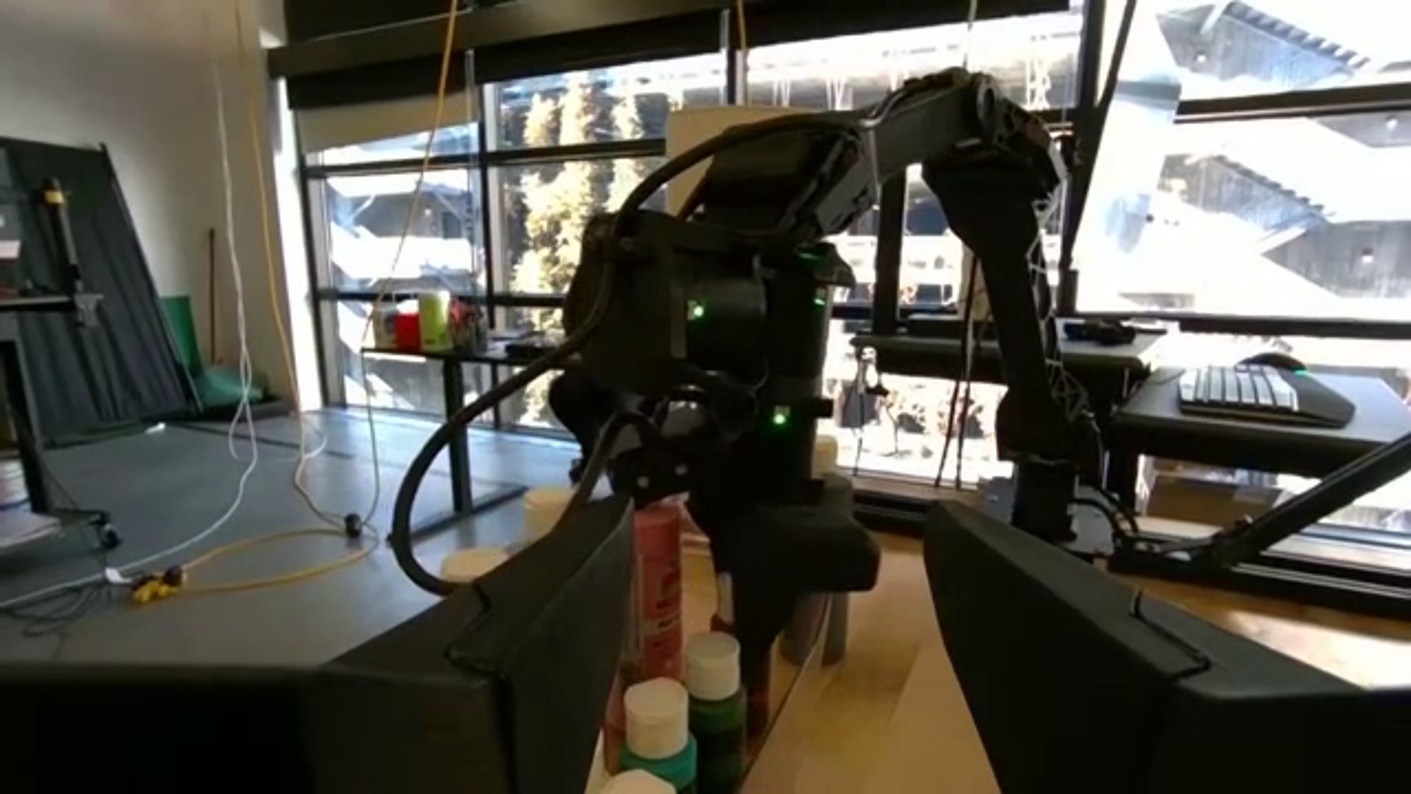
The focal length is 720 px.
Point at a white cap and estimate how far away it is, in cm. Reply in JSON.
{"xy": [653, 698], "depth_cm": 30.4}
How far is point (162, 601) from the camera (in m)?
2.334
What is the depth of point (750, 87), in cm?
341.9
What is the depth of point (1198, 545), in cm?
65.7
